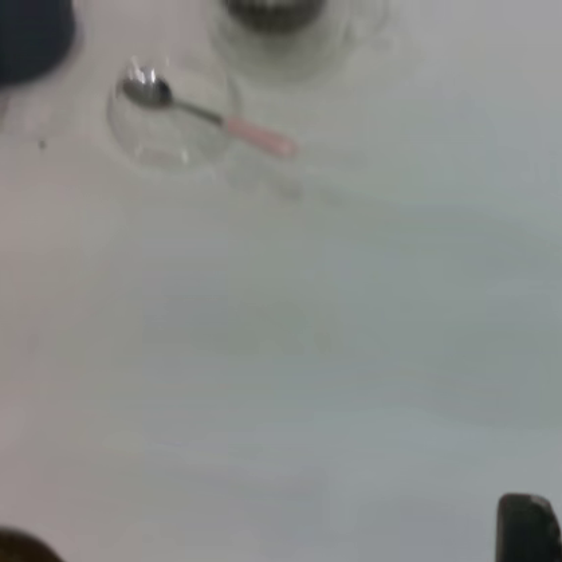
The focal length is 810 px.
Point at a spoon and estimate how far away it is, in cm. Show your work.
Position in the image: (148, 90)
Opposite edges: (124, 76), (287, 158)
Apparent size = √((287 - 124)² + (158 - 76)²) = 182 px
Real size ≈ 12.8 cm
Depth = focal length × real size / apparent size = 810 × 12.8 / 182 = 57.0 cm
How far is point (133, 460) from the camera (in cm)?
46.0
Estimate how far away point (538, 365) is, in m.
0.503
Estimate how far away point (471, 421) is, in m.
0.485
